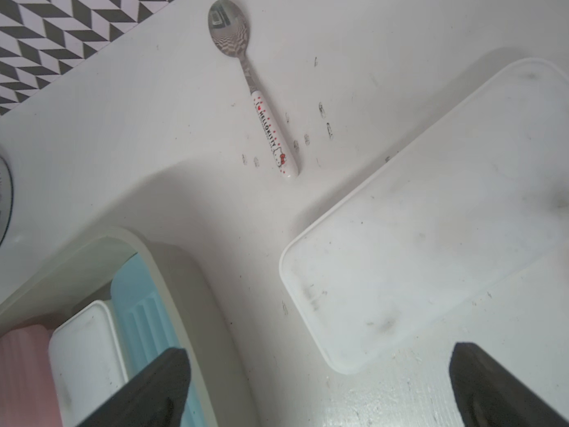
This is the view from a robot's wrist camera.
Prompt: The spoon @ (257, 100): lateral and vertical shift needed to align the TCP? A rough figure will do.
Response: The horizontal and vertical correction to target the spoon @ (257, 100) is 4 cm left and 5 cm up.

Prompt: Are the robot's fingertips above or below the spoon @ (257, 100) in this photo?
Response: The robot's fingertips appear below the spoon @ (257, 100) in the photo.

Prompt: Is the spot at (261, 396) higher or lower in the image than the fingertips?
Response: The spot at (261, 396) is lower in the image.

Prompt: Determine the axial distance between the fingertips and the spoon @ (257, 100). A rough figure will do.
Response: To be level with the spoon @ (257, 100), the gripper must still advance 19 cm.

